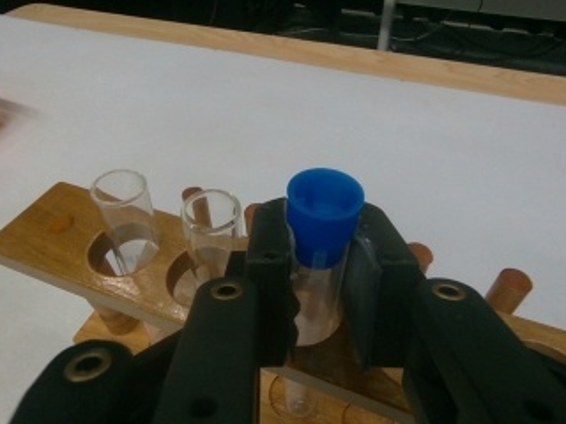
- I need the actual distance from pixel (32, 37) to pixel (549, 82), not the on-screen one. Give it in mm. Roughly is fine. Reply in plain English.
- The estimated distance from pixel (549, 82) to pixel (32, 37) is 576 millimeters.
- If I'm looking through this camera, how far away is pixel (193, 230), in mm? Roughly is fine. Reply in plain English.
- Pixel (193, 230) is at a depth of 84 millimeters.
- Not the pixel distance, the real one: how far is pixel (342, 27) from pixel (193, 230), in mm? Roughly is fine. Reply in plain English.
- The direct distance between pixel (342, 27) and pixel (193, 230) works out to 2101 millimeters.
